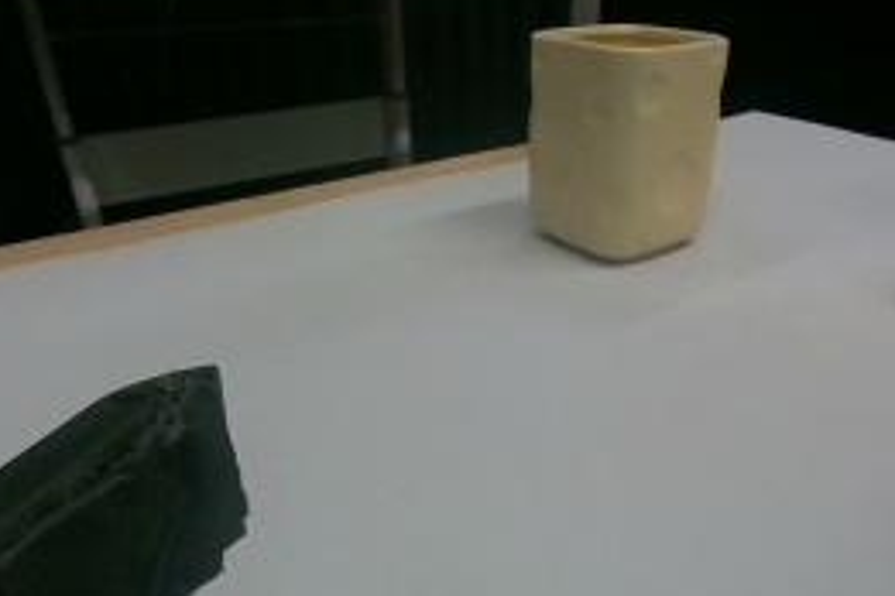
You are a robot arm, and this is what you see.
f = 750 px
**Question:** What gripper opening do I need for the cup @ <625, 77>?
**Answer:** 9.9 centimeters

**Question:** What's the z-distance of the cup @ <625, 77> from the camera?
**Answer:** 34.8 centimeters

